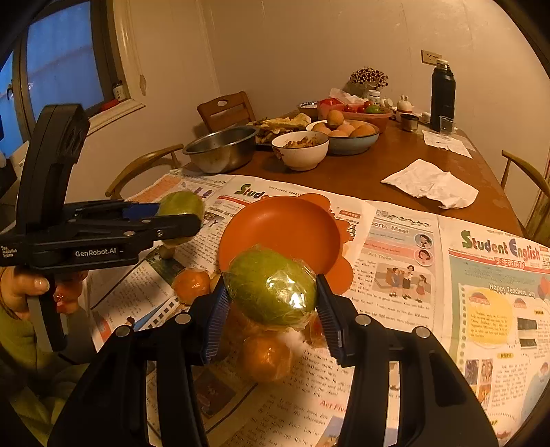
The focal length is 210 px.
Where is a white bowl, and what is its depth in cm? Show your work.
Location: (304, 159)
Endpoints: (273, 150), (327, 150)
Size in the image = 327 - 273 = 54 px
Real size ≈ 10.0 cm
Distance from the camera = focal length × real size / size in the image = 210 × 10.0 / 54 = 38.9 cm
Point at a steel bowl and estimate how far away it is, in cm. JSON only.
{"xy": [228, 149], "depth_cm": 40.0}
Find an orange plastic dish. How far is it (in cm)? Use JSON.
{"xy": [296, 227], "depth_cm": 26.3}
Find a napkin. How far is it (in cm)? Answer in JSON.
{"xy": [421, 179], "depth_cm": 31.9}
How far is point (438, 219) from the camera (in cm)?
23.5
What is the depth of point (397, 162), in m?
0.385
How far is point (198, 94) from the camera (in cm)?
112.0
